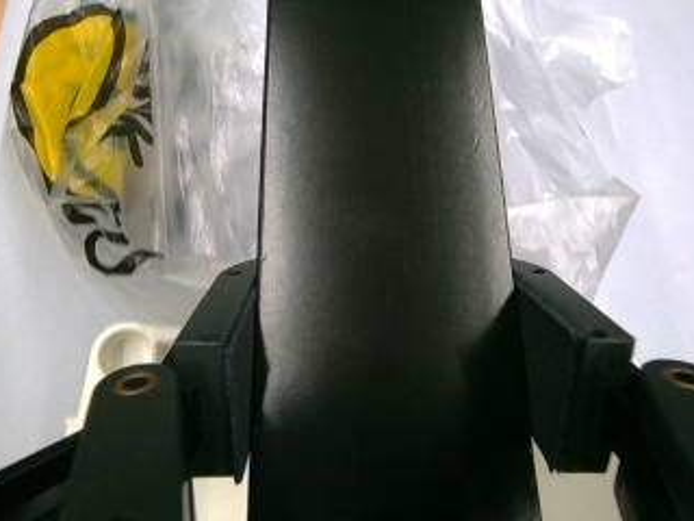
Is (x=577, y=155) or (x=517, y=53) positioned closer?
(x=577, y=155)

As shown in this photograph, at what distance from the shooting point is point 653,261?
29.7 centimetres

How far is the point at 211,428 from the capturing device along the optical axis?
7.0 cm

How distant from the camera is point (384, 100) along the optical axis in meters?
0.095

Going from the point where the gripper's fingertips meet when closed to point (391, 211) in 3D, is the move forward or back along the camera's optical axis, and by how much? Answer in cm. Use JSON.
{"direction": "back", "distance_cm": 2.4}

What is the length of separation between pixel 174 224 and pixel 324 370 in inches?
6.11

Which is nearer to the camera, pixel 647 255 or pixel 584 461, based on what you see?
pixel 584 461

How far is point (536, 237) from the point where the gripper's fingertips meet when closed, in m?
0.112

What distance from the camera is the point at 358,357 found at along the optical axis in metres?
0.081

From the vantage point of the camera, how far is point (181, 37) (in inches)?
9.48

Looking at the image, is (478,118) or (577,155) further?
(577,155)

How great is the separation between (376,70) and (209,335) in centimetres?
6.3

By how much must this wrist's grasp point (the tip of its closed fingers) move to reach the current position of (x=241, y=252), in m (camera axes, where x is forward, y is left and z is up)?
(0.119, 0.059, 0.010)

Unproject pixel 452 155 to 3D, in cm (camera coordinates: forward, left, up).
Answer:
(9.2, -2.1, 2.1)

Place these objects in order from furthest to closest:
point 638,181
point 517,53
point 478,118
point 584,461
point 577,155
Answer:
point 638,181 → point 517,53 → point 577,155 → point 478,118 → point 584,461

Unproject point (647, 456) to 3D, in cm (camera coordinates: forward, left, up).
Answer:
(6.2, -3.9, -2.6)

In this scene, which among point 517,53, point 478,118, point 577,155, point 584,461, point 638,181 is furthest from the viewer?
point 638,181

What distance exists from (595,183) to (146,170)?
0.221 metres

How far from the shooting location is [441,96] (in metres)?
0.096

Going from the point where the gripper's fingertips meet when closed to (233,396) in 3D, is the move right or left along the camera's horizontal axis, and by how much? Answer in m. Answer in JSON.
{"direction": "left", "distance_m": 0.025}

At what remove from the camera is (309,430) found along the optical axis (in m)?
0.078

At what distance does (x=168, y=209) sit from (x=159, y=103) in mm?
56

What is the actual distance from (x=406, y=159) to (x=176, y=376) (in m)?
0.056

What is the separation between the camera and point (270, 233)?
8.7 centimetres

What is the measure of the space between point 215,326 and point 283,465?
2.6 centimetres

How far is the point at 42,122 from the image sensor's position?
20.2 cm

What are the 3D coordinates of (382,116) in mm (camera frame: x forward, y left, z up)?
(94, -7, 29)
